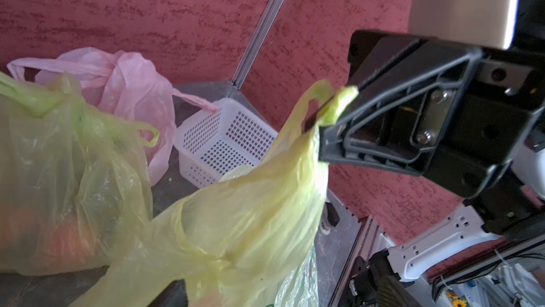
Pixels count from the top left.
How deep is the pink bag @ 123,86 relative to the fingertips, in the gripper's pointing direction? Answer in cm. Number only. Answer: 32.9
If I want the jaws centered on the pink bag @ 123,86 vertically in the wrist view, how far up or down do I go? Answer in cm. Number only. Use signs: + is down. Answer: -1.1
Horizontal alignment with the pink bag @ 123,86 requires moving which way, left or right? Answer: left
